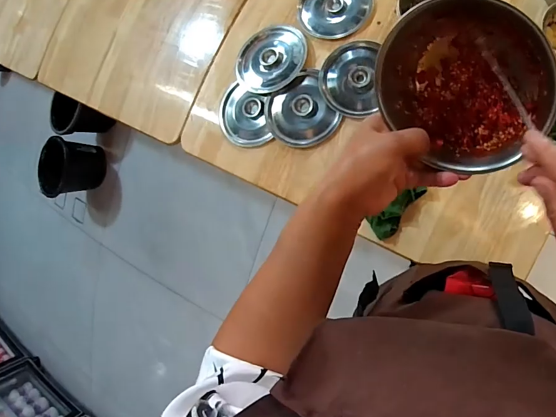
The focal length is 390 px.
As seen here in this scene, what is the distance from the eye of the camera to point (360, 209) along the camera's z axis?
31.1 centimetres

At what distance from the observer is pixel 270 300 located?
313 millimetres

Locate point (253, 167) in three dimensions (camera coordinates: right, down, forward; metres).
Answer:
(-0.053, -0.083, 0.788)

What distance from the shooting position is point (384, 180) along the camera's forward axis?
0.301m

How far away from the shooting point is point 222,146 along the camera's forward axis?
811mm

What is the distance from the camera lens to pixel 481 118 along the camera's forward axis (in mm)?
349

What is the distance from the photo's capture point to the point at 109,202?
1.636 meters

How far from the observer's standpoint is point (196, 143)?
851mm

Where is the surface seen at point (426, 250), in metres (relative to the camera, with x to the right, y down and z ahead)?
(0.271, 0.075, 0.667)

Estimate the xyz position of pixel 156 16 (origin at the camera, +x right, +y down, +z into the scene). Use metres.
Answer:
(-0.362, -0.505, 0.919)

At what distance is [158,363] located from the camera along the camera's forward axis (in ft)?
4.298

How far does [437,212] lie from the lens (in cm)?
65.8
